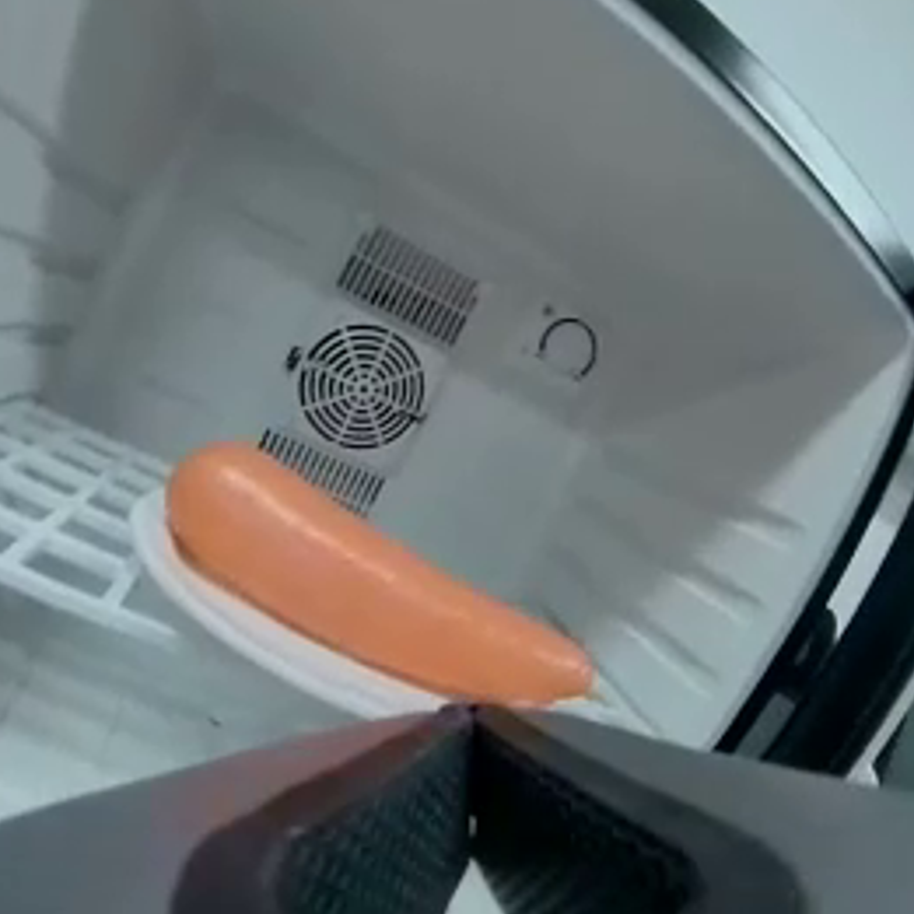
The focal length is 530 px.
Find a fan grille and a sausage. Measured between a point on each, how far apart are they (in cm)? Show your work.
Fan grille: at (362, 383), depth ~ 33.5 cm
Sausage: at (260, 530), depth ~ 17.0 cm
Offset in the image plane ~ 6.9 cm
Depth offset = 33.5 - 17.0 = 16.5 cm
Distance = sqrt(offset in the image plane**2 + depth offset**2) = sqrt(6.9**2 + 16.5**2) = 17.9 cm
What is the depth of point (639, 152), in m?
0.191
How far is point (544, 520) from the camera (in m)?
0.400
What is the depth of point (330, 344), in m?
0.327
